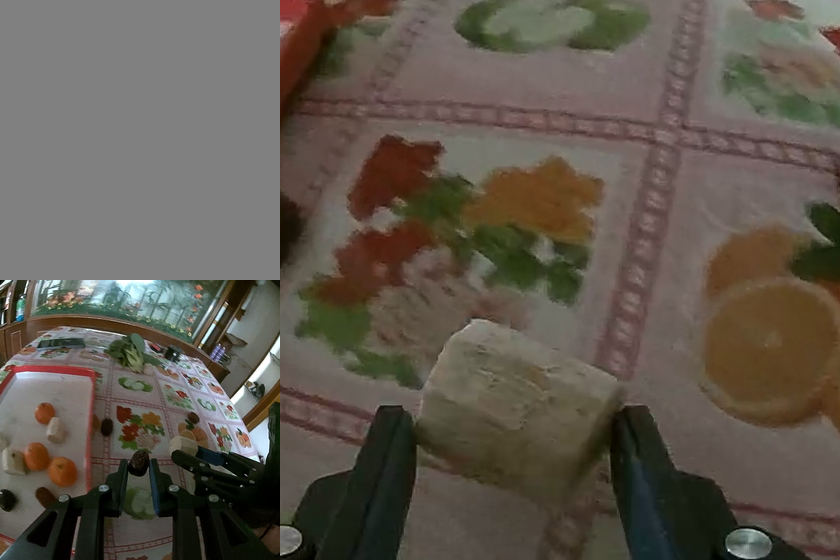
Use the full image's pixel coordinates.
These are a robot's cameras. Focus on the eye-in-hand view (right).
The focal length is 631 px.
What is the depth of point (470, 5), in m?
0.28
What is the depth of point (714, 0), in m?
0.25
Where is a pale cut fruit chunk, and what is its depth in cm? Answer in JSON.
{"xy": [518, 419], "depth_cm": 10.6}
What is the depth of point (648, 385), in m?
0.16
